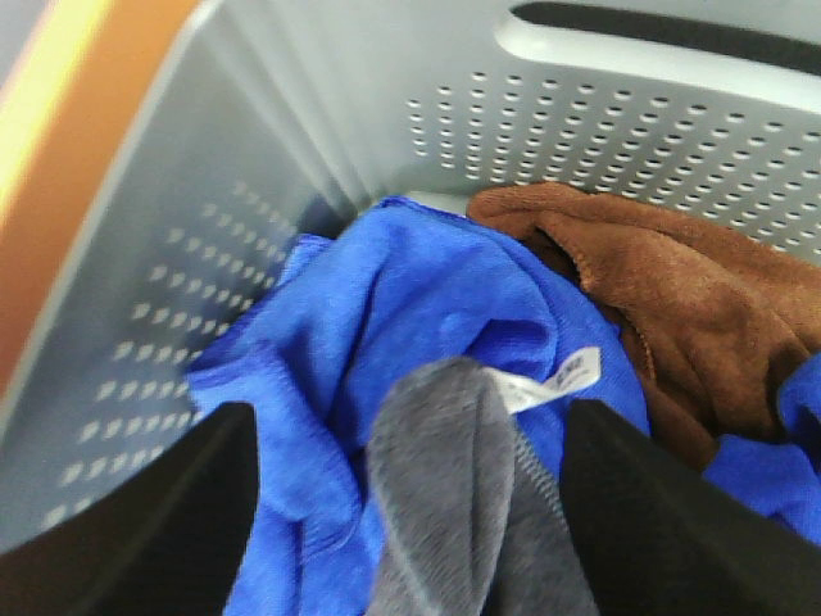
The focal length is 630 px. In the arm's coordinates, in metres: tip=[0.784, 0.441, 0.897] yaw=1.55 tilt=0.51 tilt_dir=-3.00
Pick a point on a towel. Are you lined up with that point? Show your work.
Towel: pixel (443, 481)
Spot straight below the gripper: (416, 427)
Offset right in the image ≈ 0.007 m
Offset up in the image ≈ -0.013 m
Image right, in the arm's axes = (cos(yaw), sin(yaw)) = (cos(1.55), sin(1.55)) = (0.021, 1.000)
Image up, in the arm's axes = (-sin(yaw), cos(yaw)) = (-1.000, 0.021)
Move = offset right × image right + offset up × image up = 0.007 × (0.021, 1.000) + (-0.013) × (-1.000, 0.021) = (0.013, 0.007) m
Target = tip + move = (0.784, 0.441) + (0.013, 0.007) = (0.797, 0.448) m
Length of the move = √(0.013² + 0.007²) = 0.015 m
Lined up (within 0.02 m)? 0.015 < 0.02, so yes
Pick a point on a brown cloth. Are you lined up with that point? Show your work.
Brown cloth: pixel (667, 282)
Spot straight below the gripper: (416, 427)
Offset right in the image ≈ 0.090 m
Offset up in the image ≈ 0.049 m
Image right, in the arm's axes = (cos(yaw), sin(yaw)) = (cos(1.55), sin(1.55)) = (0.021, 1.000)
Image up, in the arm's axes = (-sin(yaw), cos(yaw)) = (-1.000, 0.021)
Move = offset right × image right + offset up × image up = 0.090 × (0.021, 1.000) + 0.049 × (-1.000, 0.021) = (-0.047, 0.091) m
Target = tip + move = (0.784, 0.441) + (-0.047, 0.091) = (0.737, 0.532) m
Length of the move = √((-0.047)² + 0.091²) = 0.102 m
Lined up (within 0.02 m)? 0.102 ≥ 0.02, so no
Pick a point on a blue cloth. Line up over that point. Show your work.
Blue cloth: pixel (411, 295)
Spot straight below the gripper: (416, 427)
Offset right in the image ≈ -0.005 m
Offset up in the image ≈ 0.039 m
Image right, in the arm's axes = (cos(yaw), sin(yaw)) = (cos(1.55), sin(1.55)) = (0.021, 1.000)
Image up, in the arm's axes = (-sin(yaw), cos(yaw)) = (-1.000, 0.021)
Move = offset right × image right + offset up × image up = -0.005 × (0.021, 1.000) + 0.039 × (-1.000, 0.021) = (-0.039, -0.004) m
Target = tip + move = (0.784, 0.441) + (-0.039, -0.004) = (0.745, 0.437) m
Length of the move = √((-0.039)² + (-0.004)²) = 0.039 m
Lined up already (within 0.02 m)? 0.039 ≥ 0.02, so no
